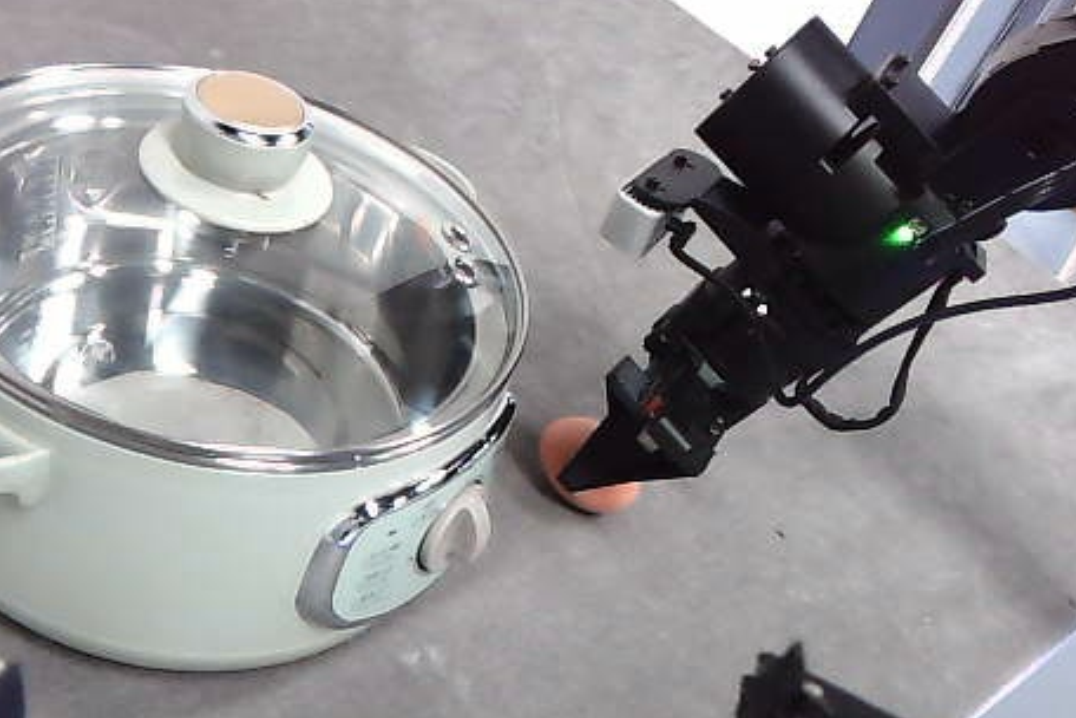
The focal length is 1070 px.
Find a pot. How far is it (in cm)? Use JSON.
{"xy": [194, 357], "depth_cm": 53.7}
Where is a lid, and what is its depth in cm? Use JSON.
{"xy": [206, 270], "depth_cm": 51.2}
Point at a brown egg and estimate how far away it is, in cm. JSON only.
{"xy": [562, 440], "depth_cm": 56.4}
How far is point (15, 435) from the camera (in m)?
0.34
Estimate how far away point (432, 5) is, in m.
0.99
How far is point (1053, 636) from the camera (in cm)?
59.6
